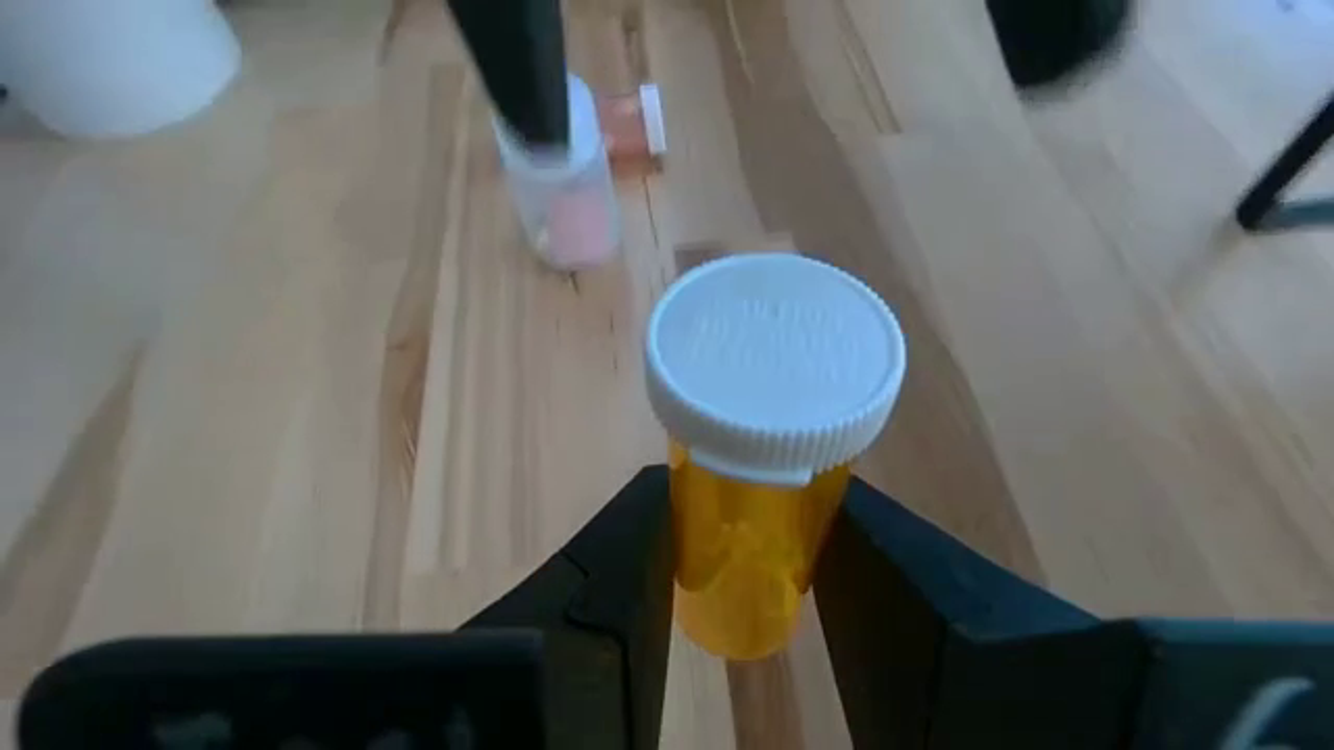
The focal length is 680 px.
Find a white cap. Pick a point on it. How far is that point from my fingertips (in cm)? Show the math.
Where the fingertips would meet: at (747, 492), depth ~ 10.9 cm
White cap: at (776, 353), depth ~ 7.0 cm
Forward = object depth - fingertip depth = 7.0 - 10.9 = -3.9 cm
Right of the fingertips ~ -0.1 cm
Down from the fingertips ~ -2.1 cm
Distance = sqrt(forward**2 + right**2 + down**2) = sqrt((-3.9)**2 + (-0.1)**2 + (-2.1)**2) = 4.4 cm
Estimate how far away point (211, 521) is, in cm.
20.3
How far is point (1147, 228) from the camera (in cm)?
24.3
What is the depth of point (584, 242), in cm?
23.5
